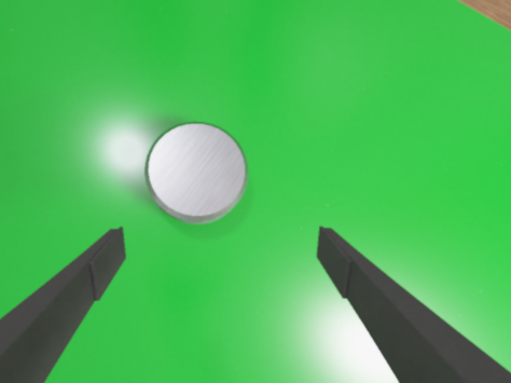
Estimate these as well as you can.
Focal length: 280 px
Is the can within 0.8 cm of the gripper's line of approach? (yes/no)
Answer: No
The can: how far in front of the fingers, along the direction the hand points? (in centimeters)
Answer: 12.8
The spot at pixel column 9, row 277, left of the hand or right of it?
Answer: left
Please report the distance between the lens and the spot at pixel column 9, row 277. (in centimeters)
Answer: 22.5
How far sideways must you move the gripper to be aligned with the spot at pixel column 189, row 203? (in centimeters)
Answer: left: 2.6
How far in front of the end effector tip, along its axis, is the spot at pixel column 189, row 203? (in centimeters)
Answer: 11.5
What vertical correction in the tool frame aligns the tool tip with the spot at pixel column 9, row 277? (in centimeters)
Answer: down: 8.3
